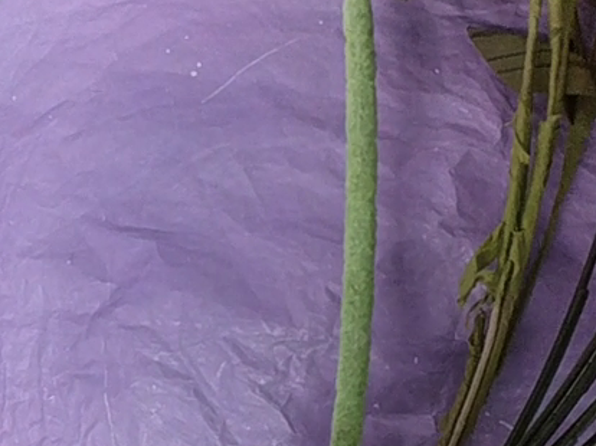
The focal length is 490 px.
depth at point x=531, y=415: 9.8 centimeters.
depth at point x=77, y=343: 13.9 centimeters.
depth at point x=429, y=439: 10.5 centimeters.
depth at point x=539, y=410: 9.7 centimeters.
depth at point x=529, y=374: 10.0 centimeters.
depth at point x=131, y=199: 14.2 centimeters.
